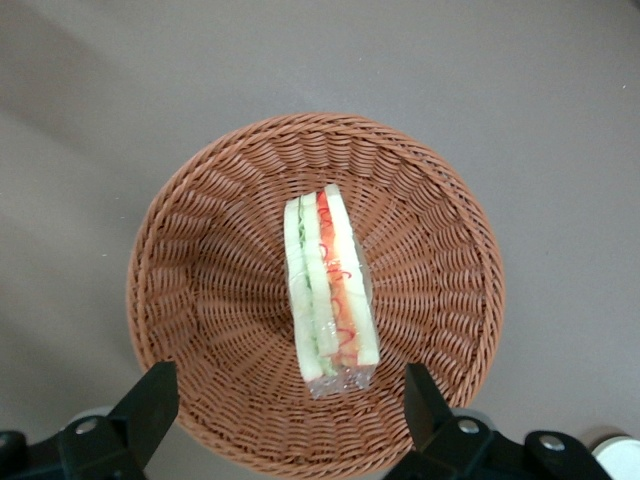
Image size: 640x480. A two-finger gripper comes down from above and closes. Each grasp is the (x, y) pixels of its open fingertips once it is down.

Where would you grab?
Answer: [[278, 321], [388, 306]]

